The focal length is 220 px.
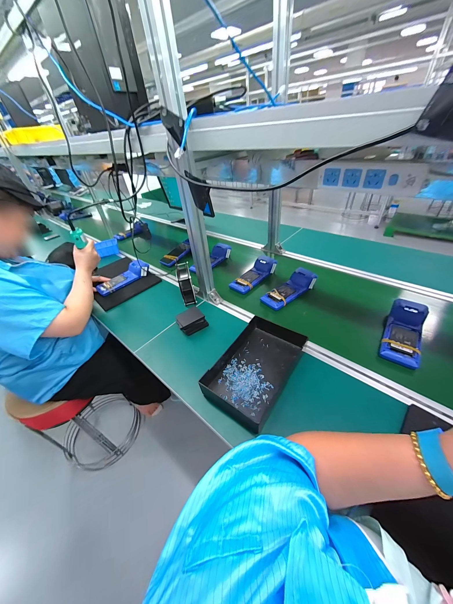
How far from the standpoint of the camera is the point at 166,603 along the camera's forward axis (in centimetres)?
16.0

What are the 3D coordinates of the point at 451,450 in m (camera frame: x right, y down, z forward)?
(0.229, 0.151, 0.222)

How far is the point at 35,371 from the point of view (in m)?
0.68

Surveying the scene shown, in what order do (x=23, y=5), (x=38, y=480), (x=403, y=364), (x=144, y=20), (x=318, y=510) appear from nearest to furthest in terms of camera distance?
(x=318, y=510) < (x=144, y=20) < (x=403, y=364) < (x=23, y=5) < (x=38, y=480)

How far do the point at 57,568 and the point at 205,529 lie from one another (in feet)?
4.06

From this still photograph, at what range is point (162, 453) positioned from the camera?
1.15 m

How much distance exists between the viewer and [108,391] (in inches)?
39.46

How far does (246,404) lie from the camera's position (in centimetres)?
49.0

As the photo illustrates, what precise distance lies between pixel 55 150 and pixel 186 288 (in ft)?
4.96

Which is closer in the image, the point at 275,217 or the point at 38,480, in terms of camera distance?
the point at 275,217

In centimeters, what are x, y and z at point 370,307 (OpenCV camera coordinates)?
(44.2, 1.7, 67.1)

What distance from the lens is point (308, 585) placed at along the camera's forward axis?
0.15 meters

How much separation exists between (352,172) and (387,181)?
6.6 cm

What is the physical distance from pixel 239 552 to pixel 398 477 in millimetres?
196

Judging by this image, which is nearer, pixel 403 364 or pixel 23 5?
pixel 403 364

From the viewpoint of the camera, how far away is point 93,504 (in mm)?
996

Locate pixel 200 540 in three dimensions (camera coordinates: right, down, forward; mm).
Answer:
(-22, 207, 189)

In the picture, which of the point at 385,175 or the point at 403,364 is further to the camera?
the point at 403,364

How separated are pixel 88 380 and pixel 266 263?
0.87 metres

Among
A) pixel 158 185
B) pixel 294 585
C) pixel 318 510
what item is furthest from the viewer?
pixel 158 185

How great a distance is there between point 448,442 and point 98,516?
4.476 feet

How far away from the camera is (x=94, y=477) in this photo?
1.06 metres

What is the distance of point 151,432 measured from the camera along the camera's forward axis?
1195 mm
